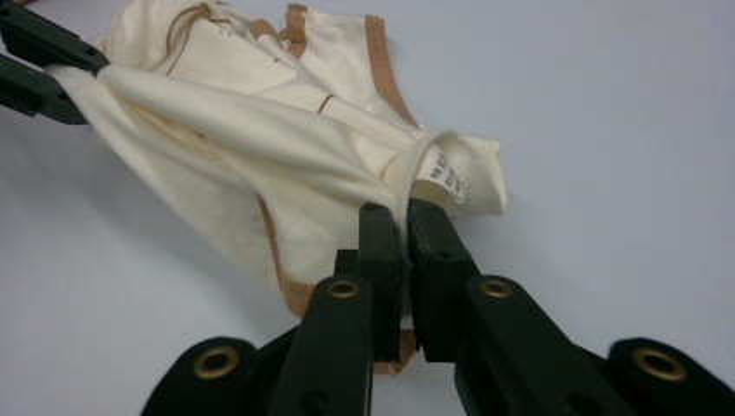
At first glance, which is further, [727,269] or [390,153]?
[727,269]

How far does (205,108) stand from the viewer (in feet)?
0.405

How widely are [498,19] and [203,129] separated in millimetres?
225

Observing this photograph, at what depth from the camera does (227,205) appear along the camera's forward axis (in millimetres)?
143

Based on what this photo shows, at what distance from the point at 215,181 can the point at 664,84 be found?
258mm

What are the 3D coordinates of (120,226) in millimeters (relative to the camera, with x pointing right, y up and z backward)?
(-116, -9, -177)

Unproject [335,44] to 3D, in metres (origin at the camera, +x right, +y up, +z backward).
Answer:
(-0.020, 0.103, -0.236)

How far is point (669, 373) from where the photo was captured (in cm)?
5.4

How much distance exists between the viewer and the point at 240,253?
0.145 metres

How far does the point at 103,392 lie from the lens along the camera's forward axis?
0.139 meters

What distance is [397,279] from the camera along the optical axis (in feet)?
0.255

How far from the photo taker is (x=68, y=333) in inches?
5.93

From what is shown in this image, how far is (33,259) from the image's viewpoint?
168mm

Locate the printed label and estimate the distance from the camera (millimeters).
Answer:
[444, 177], 116 millimeters

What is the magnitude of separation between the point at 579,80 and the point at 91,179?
280mm

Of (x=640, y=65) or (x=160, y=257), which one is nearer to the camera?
(x=160, y=257)

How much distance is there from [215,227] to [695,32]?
321 mm

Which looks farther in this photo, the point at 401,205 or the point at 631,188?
the point at 631,188
